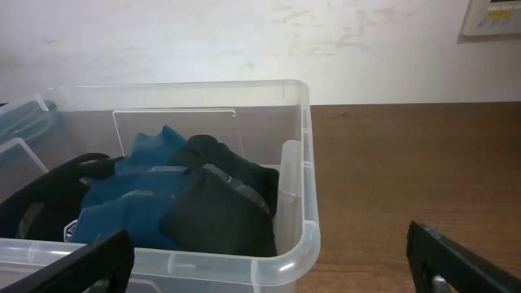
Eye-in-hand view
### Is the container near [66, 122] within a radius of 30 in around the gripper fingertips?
yes

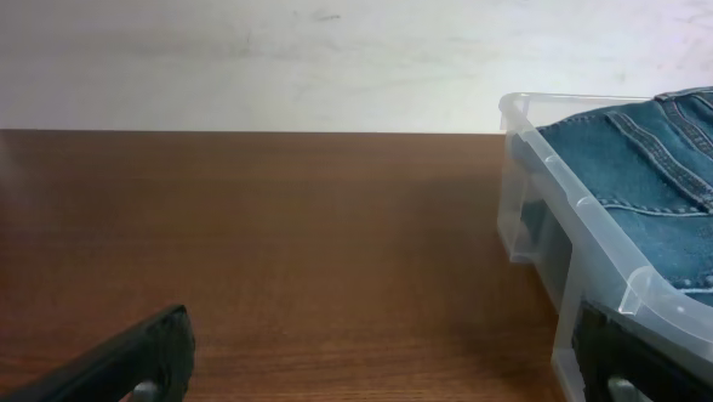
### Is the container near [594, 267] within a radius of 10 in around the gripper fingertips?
yes

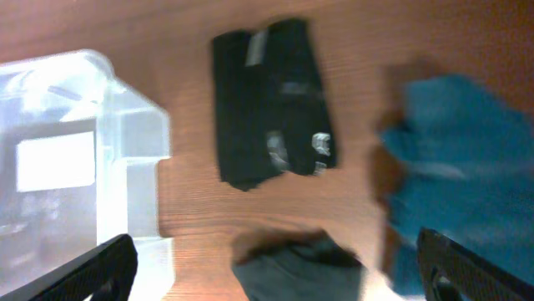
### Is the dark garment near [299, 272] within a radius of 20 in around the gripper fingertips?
yes

